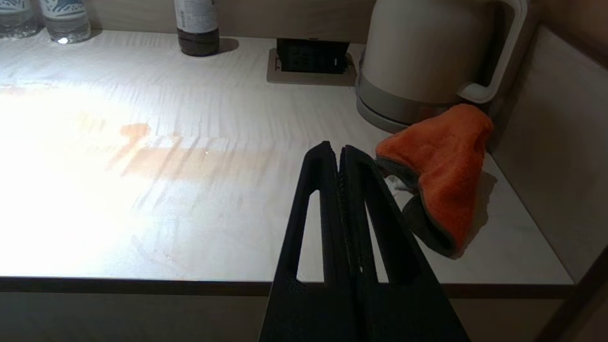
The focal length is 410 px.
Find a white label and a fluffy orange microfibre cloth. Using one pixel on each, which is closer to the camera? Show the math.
White label: at (194, 7), depth ≈ 60.2 cm
Fluffy orange microfibre cloth: at (432, 154), depth ≈ 37.7 cm
Depths: 37.7 < 60.2
Closer: fluffy orange microfibre cloth
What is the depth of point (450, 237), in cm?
34.6
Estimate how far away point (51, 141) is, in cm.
43.0
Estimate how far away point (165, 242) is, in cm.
34.6
